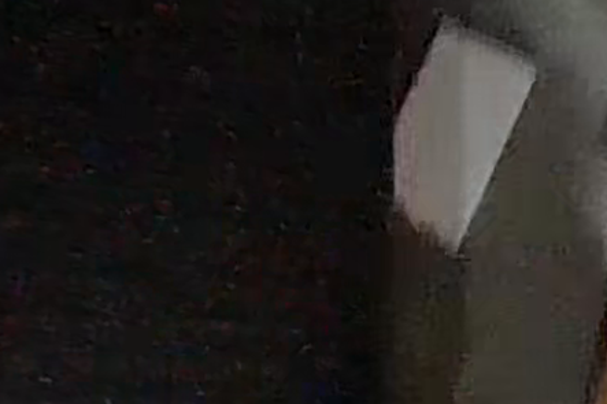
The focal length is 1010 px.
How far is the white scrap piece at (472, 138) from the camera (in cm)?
89.6
